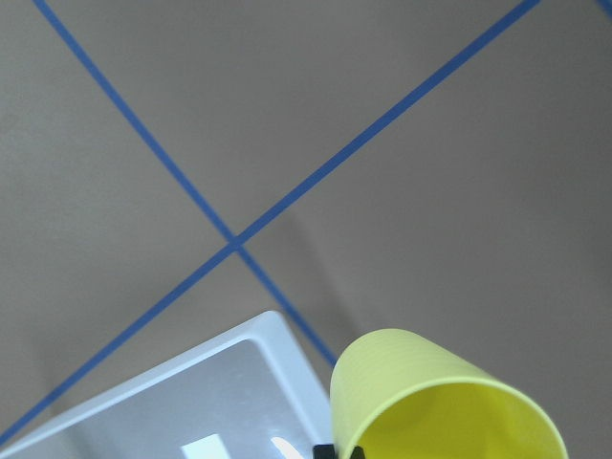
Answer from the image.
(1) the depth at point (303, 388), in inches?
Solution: 15.4
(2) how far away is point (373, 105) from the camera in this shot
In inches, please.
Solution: 16.4
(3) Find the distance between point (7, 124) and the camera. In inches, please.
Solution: 18.7
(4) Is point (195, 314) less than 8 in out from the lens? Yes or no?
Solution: No
